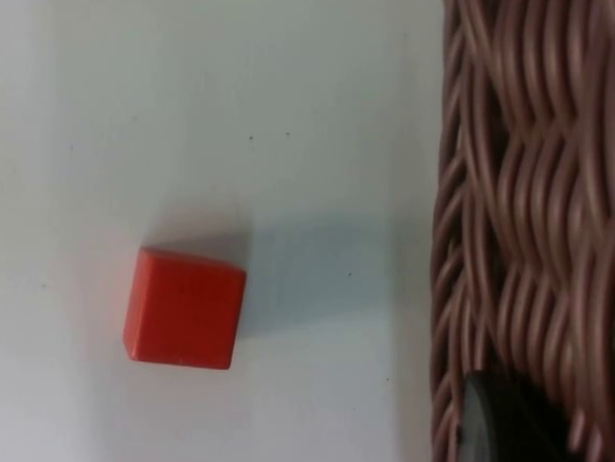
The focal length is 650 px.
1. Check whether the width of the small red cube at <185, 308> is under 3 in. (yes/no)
Yes
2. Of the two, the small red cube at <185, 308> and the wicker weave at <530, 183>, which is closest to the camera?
The wicker weave
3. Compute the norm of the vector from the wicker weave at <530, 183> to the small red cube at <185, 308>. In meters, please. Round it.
0.10 m
